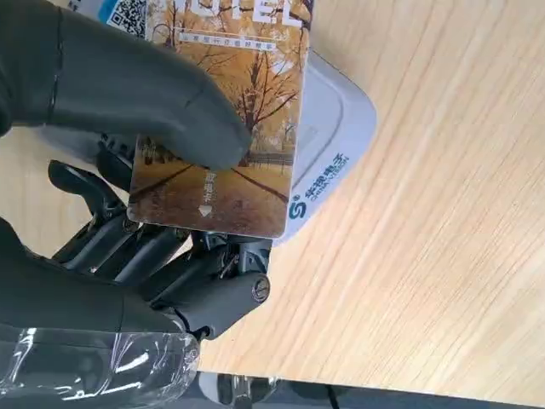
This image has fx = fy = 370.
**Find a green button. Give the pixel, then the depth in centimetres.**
I can't see the green button here.

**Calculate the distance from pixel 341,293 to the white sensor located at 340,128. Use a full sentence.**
The Euclidean distance from pixel 341,293 to the white sensor located at 340,128 measures 11.9 centimeters.

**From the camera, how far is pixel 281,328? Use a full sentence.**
The estimated depth of pixel 281,328 from the camera is 23.8 centimeters.

